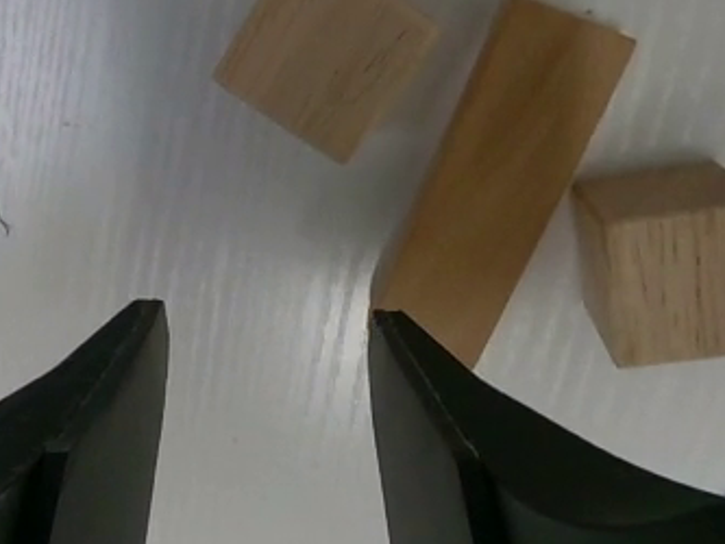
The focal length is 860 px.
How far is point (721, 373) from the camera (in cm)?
18.6
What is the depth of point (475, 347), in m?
0.18
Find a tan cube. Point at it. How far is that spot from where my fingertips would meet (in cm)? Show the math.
Where the fingertips would meet: pixel (259, 339), depth ≈ 14.9 cm
Tan cube: pixel (678, 242), depth ≈ 15.1 cm
Ahead = object depth − fingertip depth = 15.1 − 14.9 = 0.2 cm
Right of the fingertips ≈ 7.4 cm
Down from the fingertips ≈ -1.7 cm
Total distance = √(ahead² + right² + down²) = √(0.2² + 7.4² + (-1.7)²) = 7.6 cm
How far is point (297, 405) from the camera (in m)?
0.20
